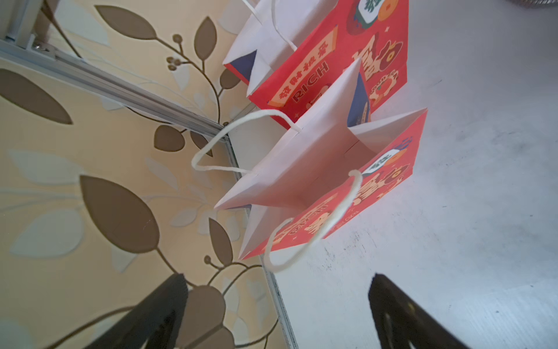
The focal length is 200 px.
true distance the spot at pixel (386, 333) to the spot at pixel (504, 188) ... 0.370 m
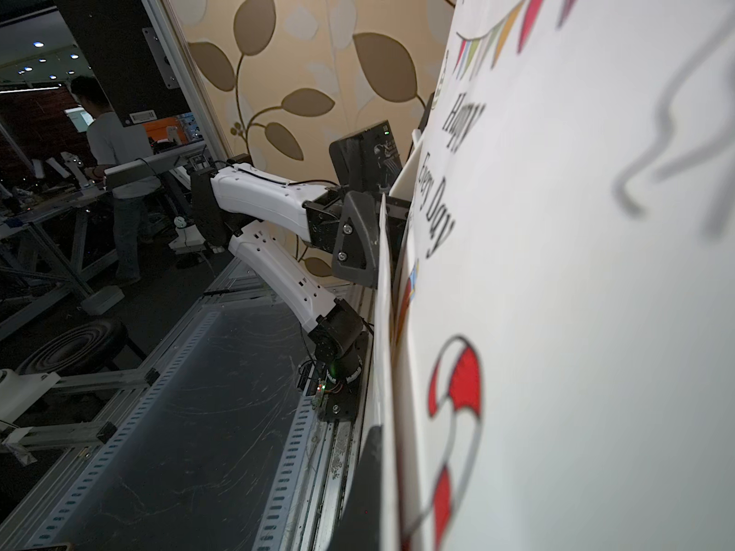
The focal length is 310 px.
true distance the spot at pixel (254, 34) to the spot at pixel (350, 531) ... 0.790 m
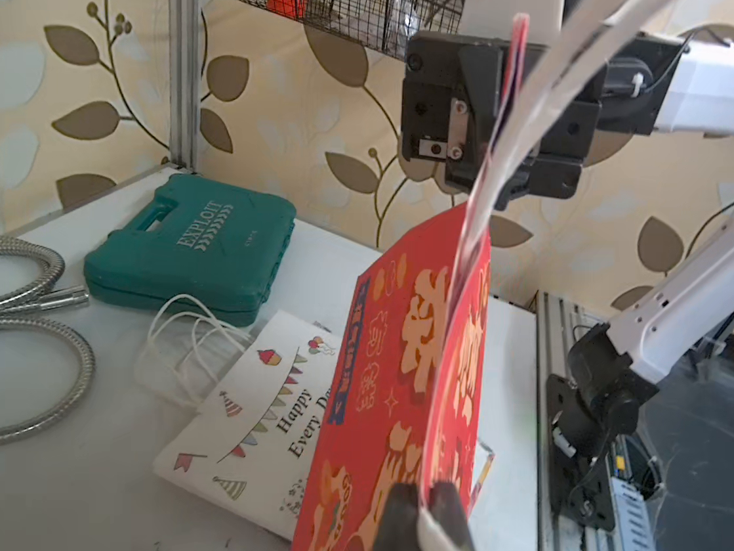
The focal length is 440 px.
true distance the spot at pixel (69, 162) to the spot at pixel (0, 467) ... 0.425 m
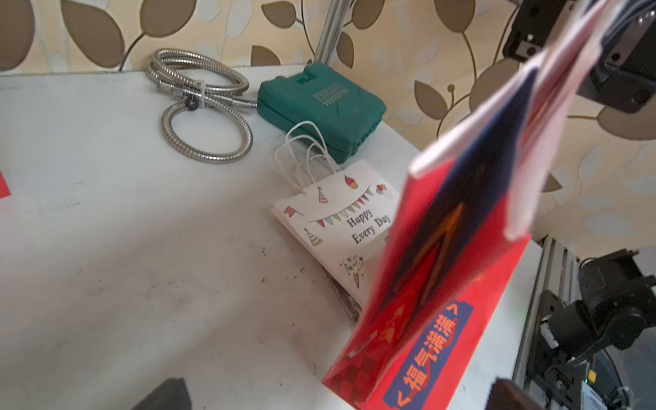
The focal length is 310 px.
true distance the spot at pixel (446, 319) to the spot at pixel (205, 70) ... 0.608 m
